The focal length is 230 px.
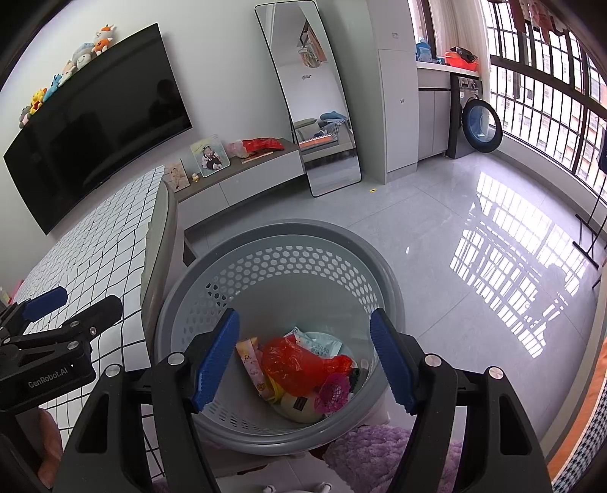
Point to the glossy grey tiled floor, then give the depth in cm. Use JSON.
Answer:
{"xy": [455, 228], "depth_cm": 117.3}

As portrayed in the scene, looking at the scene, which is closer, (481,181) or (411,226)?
(411,226)

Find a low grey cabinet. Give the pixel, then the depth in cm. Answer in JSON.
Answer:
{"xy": [262, 171], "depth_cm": 134.6}

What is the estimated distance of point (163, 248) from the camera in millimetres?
294

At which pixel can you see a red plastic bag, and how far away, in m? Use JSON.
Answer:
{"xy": [262, 144], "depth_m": 1.321}

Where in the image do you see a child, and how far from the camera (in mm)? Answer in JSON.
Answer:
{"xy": [209, 156], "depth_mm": 1301}

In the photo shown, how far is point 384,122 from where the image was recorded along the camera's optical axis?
1.24 m

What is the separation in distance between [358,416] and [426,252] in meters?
1.14

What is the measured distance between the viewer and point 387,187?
60.94 inches

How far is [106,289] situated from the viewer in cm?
24.4

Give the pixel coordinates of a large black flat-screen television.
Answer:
(95, 125)

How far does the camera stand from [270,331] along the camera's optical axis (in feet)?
1.36

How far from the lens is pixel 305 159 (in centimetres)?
145.2

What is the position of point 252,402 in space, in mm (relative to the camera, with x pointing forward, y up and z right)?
(326, -236, -87)

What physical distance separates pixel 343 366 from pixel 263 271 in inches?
8.44

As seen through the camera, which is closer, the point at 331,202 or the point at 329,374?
the point at 329,374

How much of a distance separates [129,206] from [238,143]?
1074 millimetres

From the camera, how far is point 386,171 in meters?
1.51

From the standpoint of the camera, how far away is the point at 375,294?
0.24 metres

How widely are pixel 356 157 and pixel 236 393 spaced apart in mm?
1659

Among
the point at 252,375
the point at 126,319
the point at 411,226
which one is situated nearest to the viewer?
the point at 126,319

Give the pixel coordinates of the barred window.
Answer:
(550,87)

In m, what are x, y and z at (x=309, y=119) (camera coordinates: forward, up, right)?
(1.316, 0.901, 0.027)
